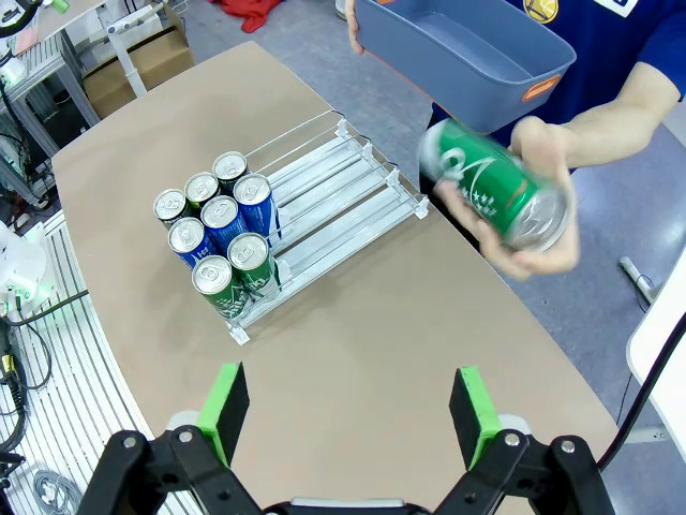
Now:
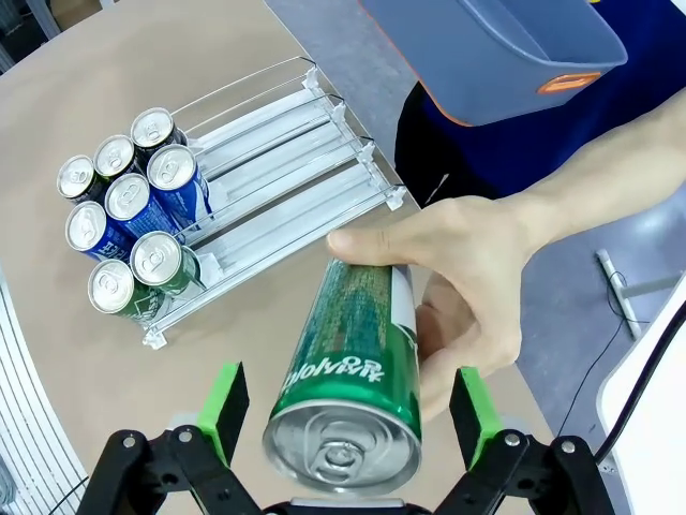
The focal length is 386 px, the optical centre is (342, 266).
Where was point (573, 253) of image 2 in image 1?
[599, 267]
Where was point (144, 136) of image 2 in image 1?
[224, 172]
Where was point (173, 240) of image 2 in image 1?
[261, 239]
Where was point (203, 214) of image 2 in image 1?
[274, 230]
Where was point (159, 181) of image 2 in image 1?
[244, 199]
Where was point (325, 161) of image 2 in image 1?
[362, 188]
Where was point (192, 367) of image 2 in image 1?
[271, 356]
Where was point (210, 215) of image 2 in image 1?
[279, 231]
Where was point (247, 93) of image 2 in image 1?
[293, 144]
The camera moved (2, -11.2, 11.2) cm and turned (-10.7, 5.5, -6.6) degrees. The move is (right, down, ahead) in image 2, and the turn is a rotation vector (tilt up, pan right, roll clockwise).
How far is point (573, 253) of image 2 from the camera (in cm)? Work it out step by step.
In image 1: (599, 267)
Lens distortion: too large to triangulate
Depth ≈ 155.7 cm
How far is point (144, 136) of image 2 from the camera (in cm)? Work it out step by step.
In image 1: (224, 172)
Lens distortion: too large to triangulate
Depth ≈ 37.1 cm
